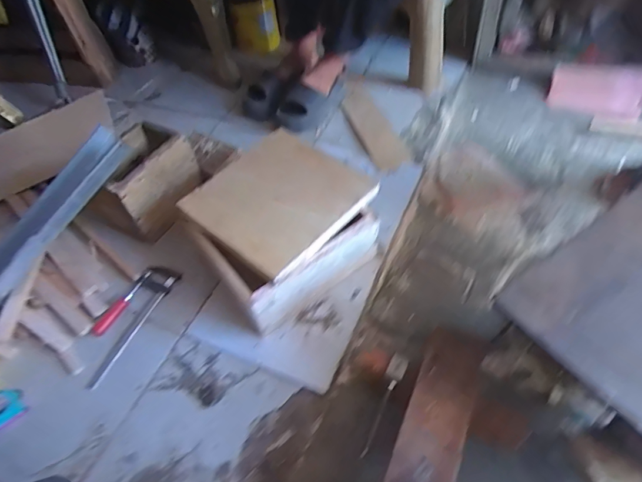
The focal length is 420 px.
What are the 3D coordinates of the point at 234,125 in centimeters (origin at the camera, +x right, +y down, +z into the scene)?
(-23.7, -31.8, 115.4)

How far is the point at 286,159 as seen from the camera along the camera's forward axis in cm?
80.3

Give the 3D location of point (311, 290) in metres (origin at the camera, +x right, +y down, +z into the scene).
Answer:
(-0.018, 0.092, 0.782)

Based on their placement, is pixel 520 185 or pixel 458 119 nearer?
pixel 520 185

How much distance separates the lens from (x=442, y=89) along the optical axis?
1173mm

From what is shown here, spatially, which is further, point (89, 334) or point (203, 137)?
point (203, 137)

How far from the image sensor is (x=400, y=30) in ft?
4.36

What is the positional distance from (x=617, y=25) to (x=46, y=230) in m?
1.43

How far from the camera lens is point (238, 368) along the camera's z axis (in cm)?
72.6

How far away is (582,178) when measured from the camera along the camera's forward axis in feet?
3.07

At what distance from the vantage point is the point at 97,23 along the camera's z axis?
4.189ft

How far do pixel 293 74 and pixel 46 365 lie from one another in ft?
2.98

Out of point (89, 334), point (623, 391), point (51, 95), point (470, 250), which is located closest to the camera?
point (623, 391)

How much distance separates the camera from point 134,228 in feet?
2.82

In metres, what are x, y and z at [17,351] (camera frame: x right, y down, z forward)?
(-0.553, 0.201, 0.763)

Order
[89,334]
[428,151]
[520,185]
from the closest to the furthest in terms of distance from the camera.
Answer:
[89,334] → [520,185] → [428,151]

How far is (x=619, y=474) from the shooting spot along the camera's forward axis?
580 mm

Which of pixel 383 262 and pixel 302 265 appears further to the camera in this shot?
pixel 383 262

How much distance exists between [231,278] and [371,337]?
27.4cm

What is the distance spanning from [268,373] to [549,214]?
65.6 centimetres

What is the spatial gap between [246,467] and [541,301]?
0.48 m

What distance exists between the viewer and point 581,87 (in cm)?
110.4

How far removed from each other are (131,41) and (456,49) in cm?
97.5
